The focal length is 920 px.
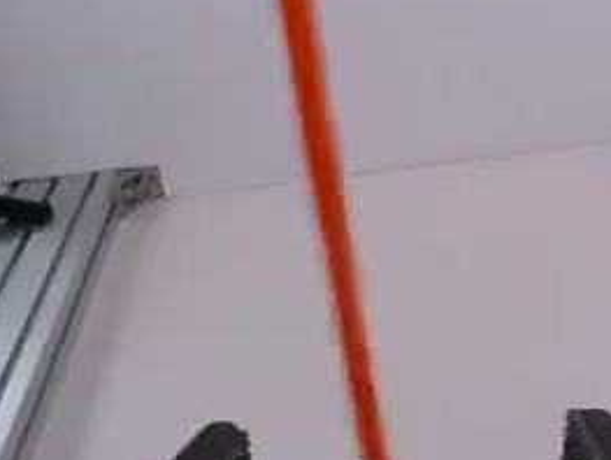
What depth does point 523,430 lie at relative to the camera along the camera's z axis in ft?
1.986

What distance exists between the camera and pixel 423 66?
2.705 feet

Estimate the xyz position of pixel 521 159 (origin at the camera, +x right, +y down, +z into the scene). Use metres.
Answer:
(0.209, -0.068, 0.865)

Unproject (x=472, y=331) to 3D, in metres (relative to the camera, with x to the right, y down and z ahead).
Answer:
(0.126, 0.075, 0.688)

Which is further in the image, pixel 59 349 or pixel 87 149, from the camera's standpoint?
pixel 87 149

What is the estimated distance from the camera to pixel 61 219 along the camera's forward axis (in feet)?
2.787

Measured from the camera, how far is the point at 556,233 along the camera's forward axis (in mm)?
767

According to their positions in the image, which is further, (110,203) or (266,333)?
(110,203)

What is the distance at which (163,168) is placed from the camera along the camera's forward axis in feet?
2.949

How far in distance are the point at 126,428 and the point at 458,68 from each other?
41.8cm

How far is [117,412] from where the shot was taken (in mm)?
688

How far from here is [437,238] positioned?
788 mm

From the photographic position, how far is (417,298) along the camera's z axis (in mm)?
731

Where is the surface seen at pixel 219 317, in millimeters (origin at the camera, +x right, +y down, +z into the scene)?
(-67, 68, 755)

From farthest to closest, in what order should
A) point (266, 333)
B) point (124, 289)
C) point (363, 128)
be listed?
1. point (363, 128)
2. point (124, 289)
3. point (266, 333)

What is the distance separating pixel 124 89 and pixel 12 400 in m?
0.310

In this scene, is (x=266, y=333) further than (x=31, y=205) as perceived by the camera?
No

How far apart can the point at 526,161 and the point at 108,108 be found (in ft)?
1.304

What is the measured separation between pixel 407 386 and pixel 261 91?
32.5 cm

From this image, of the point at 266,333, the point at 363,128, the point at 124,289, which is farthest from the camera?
the point at 363,128

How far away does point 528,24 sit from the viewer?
79.8 cm

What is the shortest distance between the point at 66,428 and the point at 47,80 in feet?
1.082

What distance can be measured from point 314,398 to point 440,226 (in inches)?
8.44
